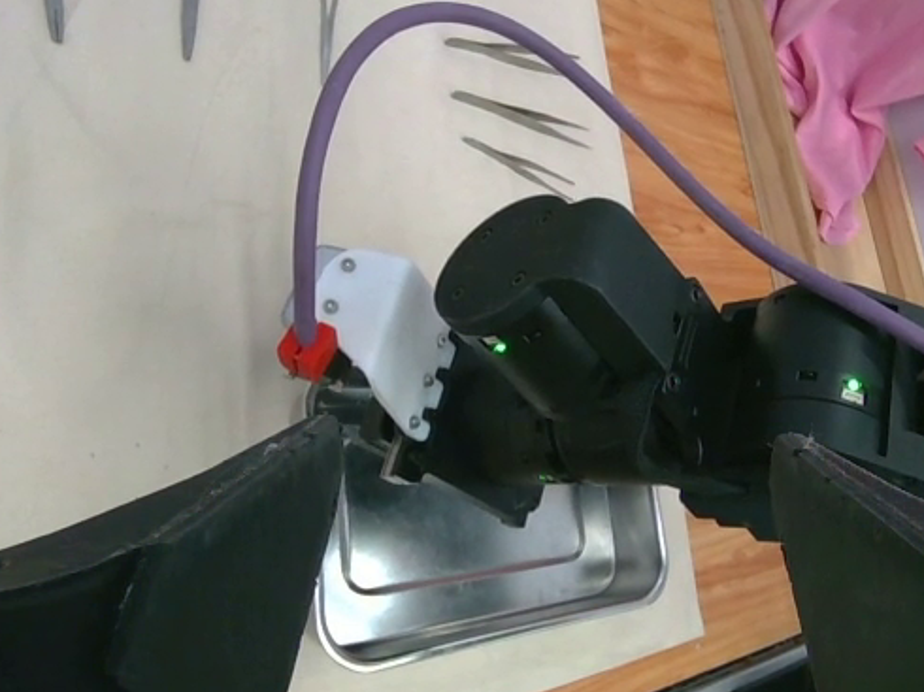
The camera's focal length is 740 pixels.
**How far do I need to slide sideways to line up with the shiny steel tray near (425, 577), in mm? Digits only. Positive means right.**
-78

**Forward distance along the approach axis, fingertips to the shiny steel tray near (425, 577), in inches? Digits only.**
3.6

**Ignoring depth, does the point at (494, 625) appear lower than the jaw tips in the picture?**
yes

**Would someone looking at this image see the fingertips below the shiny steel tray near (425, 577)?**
no

